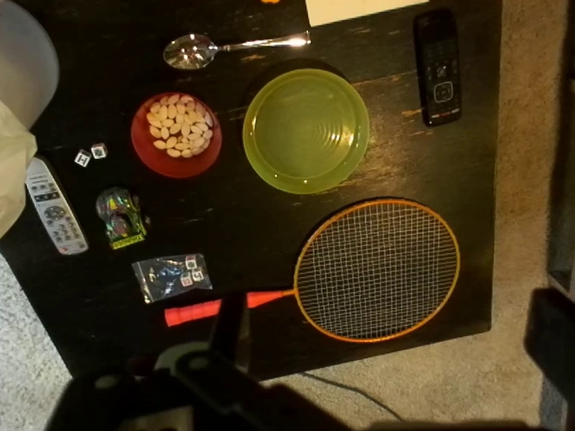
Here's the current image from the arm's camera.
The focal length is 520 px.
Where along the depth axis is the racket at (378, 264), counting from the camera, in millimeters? 907 millimeters
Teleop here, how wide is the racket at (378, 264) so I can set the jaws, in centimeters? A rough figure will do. 30 centimeters
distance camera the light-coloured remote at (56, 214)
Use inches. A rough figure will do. 31 inches
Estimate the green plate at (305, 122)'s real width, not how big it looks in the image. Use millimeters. 185 millimeters
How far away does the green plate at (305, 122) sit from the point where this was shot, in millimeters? 768 millimeters
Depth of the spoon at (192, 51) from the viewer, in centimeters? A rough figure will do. 68 centimeters
